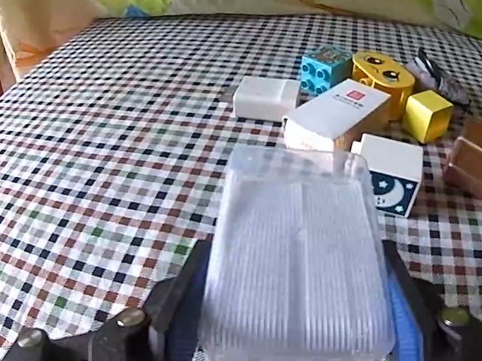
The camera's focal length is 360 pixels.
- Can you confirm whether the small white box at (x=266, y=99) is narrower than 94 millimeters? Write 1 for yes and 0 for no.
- 1
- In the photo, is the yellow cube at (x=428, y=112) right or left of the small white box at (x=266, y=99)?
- right
